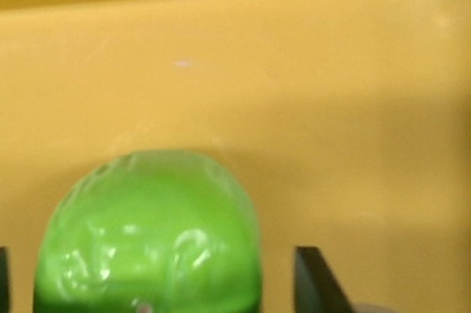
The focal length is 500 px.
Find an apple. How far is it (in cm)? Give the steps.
Position in the image: (146, 273)
Endpoints: (35, 274), (262, 274)
Size in pixels = 262 - 35 = 227 px
Physical size ≈ 6.0 cm
Depth = focal length · physical size / size in pixels = 500 · 6.0 / 227 = 13.2 cm
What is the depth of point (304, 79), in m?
0.188
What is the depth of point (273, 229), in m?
0.193
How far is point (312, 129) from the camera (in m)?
0.189
